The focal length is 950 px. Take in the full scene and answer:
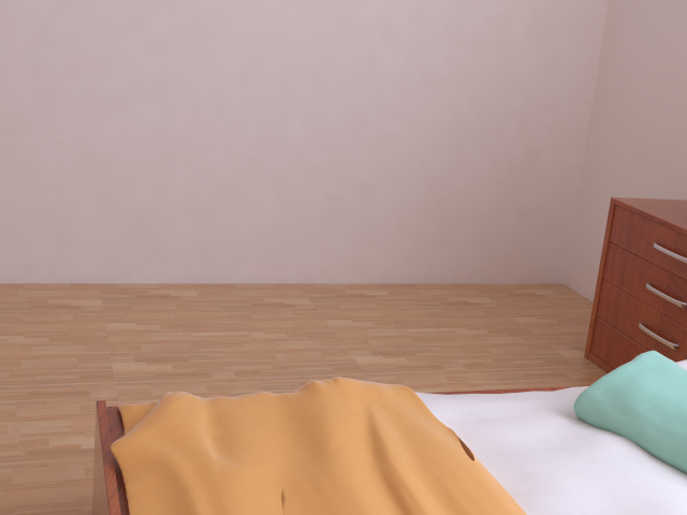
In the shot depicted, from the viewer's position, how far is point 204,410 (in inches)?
82.9

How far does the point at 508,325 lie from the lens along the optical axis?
3832 mm

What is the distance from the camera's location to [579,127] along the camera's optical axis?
428 cm

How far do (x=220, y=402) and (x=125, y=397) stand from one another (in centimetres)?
82

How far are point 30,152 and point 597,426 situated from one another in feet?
7.94

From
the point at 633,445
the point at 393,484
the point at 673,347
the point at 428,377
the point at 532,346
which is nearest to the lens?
the point at 393,484

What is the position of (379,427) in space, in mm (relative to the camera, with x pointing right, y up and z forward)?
(78, -365, 2052)

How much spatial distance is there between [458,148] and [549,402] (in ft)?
6.57

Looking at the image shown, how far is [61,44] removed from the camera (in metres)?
3.57

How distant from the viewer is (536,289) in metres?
4.37

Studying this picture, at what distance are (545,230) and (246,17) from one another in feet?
5.53

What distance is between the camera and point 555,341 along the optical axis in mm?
3698

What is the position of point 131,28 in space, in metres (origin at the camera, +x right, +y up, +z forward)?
(-0.80, 0.86, 3.62)

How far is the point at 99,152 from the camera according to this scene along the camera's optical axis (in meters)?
3.72

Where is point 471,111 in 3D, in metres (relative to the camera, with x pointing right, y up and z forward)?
(0.56, 0.64, 4.11)

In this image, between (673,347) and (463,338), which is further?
(463,338)

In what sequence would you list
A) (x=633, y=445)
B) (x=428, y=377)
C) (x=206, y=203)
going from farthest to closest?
(x=206, y=203)
(x=428, y=377)
(x=633, y=445)

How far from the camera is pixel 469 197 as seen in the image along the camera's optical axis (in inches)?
166

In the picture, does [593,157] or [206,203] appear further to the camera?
[593,157]

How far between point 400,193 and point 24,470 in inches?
84.6

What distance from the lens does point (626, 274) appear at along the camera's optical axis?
3.31 meters

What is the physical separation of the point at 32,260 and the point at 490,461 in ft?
7.68
